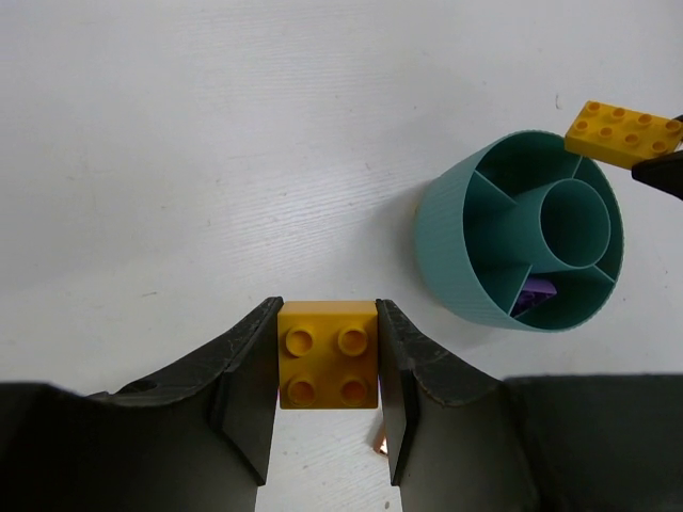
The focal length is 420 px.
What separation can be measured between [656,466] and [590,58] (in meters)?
0.561

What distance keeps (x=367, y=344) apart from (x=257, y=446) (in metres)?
0.044

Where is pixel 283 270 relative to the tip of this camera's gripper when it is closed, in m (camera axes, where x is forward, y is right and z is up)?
(0.185, -0.043, 0.010)

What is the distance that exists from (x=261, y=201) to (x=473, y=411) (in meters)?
0.309

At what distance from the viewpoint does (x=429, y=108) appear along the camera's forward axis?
39.2 cm

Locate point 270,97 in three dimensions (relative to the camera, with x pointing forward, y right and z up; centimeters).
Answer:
(34.6, -6.1, 13.7)

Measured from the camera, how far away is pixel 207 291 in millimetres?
315

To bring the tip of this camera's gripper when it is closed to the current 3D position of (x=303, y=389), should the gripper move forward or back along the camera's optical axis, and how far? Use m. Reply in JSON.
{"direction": "back", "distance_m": 0.018}

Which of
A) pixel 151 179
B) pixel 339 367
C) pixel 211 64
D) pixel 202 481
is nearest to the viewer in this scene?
pixel 202 481

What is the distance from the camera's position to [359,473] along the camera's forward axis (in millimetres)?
337

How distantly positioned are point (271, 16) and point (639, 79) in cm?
43.1

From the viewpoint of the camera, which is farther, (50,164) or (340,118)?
(340,118)

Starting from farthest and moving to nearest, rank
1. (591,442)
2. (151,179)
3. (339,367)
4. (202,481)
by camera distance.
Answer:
(151,179)
(339,367)
(202,481)
(591,442)

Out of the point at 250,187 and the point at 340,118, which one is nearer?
the point at 250,187

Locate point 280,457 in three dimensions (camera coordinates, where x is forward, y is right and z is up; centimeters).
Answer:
(31.4, -4.9, -14.8)

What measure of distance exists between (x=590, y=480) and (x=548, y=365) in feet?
1.397

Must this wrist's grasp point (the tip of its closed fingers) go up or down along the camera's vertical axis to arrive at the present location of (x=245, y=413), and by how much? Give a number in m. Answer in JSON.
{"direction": "down", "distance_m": 0.017}

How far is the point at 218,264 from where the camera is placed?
32.0cm

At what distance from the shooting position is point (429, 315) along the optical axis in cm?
37.0

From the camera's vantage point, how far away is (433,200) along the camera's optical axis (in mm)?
325

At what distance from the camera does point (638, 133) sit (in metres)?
0.267

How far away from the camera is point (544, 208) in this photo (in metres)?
0.322

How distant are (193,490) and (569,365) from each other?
0.431 meters

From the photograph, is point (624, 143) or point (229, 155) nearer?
point (624, 143)

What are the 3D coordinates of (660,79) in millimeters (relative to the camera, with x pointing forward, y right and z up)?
(497, 379, 220)

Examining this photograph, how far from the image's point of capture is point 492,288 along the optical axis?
317mm

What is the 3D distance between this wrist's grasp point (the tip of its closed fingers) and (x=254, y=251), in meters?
0.192
